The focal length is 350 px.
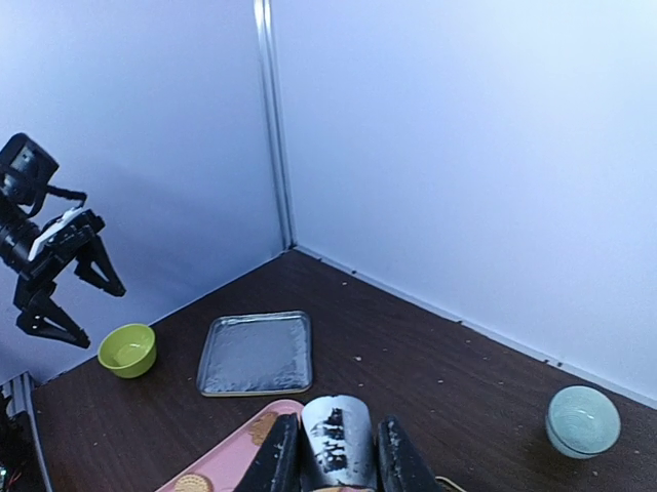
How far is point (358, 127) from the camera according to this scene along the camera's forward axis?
24.96 inches

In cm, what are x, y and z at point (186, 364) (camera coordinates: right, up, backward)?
(-25.6, -21.1, -54.6)

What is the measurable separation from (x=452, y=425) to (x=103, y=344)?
1.931 feet

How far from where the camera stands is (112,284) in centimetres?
36.5

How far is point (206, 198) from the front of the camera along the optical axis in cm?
72.1

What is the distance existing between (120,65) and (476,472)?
2.761ft

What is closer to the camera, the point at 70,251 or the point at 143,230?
the point at 70,251

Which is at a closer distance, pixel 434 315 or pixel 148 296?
pixel 434 315

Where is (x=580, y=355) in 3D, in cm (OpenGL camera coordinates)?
(41.9, -19.0, -46.8)

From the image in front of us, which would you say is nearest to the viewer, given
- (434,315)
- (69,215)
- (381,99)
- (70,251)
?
(69,215)

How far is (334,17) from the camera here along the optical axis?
56.3cm

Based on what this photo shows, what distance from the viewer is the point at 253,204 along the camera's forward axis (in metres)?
0.817

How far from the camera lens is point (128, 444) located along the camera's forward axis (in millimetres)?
393

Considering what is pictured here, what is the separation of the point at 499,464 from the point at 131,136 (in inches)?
31.09

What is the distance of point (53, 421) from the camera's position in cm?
40.3

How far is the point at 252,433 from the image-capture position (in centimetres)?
41.9

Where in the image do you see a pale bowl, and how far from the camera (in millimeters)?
(583, 421), 352 millimeters

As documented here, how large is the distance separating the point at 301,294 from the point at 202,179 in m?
0.321
